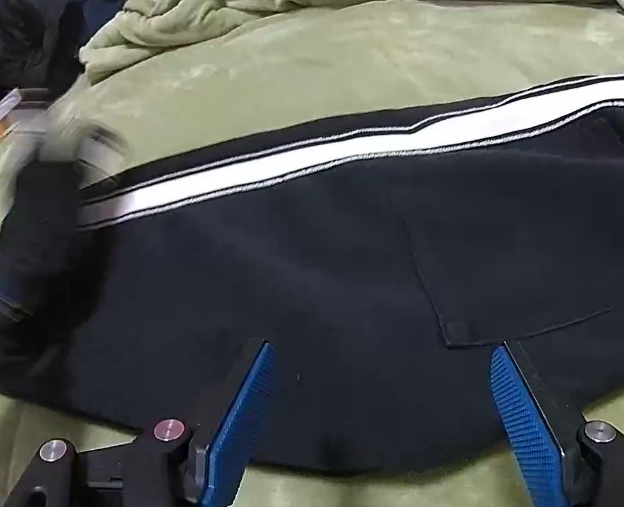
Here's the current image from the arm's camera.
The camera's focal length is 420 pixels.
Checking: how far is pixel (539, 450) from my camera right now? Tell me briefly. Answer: Roughly 2.8 inches from the viewpoint.
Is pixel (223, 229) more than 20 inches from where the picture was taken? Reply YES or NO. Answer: NO
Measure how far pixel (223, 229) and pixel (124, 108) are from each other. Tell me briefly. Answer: About 17.5 inches, straight-line.
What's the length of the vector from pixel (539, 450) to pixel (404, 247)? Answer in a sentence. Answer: My estimate is 6.6 inches.
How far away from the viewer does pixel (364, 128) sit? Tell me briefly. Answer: Somewhere near 12.5 inches.
